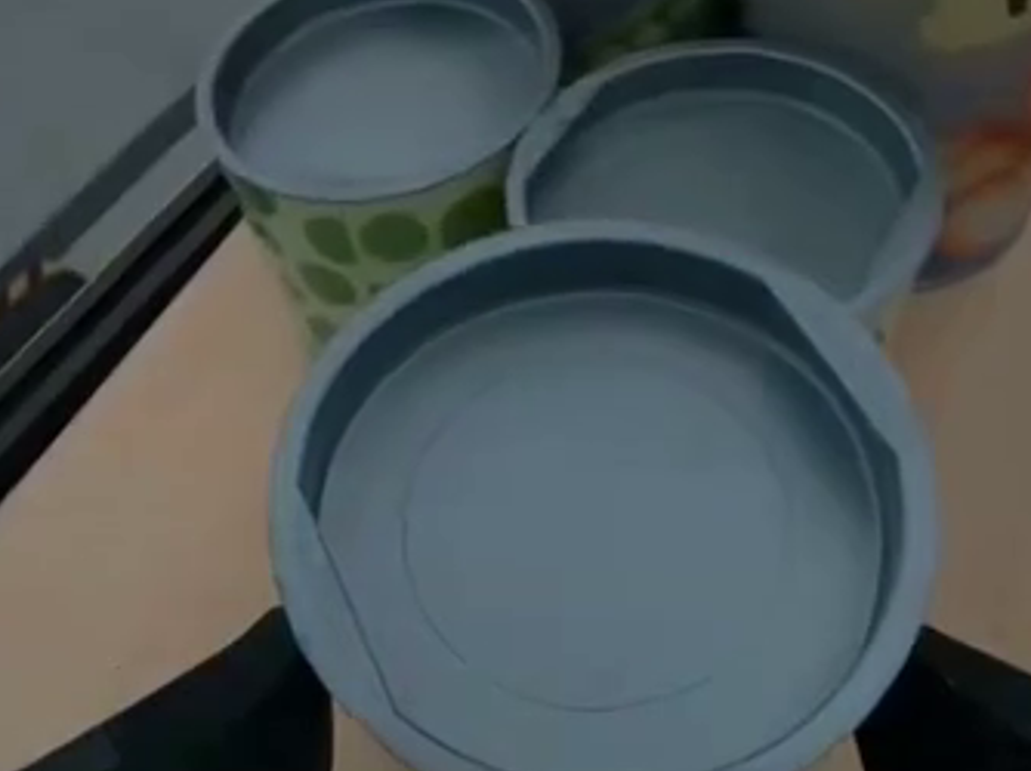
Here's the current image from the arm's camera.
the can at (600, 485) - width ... 2.3 inches
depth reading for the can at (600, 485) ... 3.8 inches
